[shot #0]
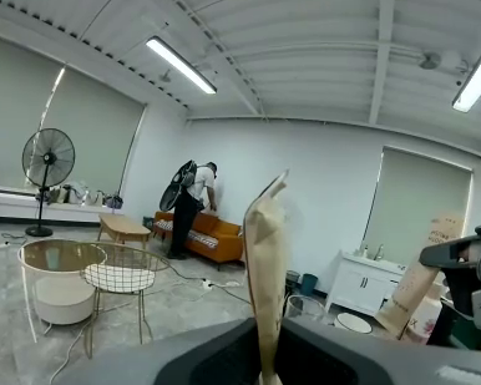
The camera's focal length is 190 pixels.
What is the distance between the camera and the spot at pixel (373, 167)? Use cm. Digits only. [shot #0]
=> 251
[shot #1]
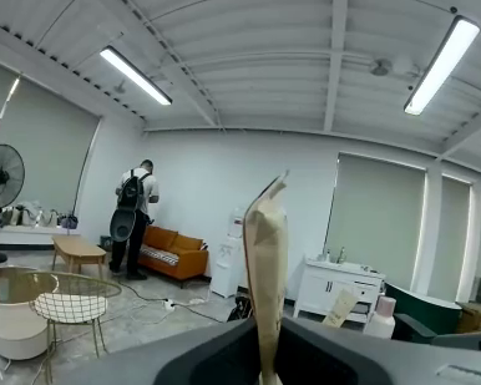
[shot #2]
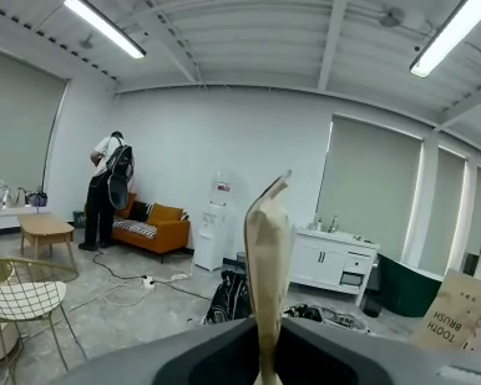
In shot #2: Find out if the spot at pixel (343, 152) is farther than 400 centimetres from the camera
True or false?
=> false
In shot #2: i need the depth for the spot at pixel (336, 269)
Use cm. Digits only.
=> 189
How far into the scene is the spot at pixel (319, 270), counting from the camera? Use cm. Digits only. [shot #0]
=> 253
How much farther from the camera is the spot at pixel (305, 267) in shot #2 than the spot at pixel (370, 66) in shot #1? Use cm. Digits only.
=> 69
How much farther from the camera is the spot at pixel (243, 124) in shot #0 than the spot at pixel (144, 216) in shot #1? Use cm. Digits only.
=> 120
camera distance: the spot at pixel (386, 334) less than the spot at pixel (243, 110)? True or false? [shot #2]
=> true
